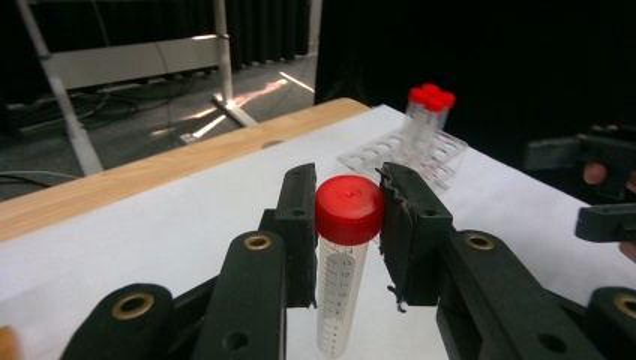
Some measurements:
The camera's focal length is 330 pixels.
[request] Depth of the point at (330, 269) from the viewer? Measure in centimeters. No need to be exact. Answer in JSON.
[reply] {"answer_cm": 10}
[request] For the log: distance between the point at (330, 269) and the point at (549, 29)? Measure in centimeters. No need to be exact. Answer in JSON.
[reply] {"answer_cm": 99}
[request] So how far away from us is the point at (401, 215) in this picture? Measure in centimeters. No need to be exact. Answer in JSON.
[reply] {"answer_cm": 7}
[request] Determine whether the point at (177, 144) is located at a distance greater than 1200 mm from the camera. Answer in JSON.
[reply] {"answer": true}
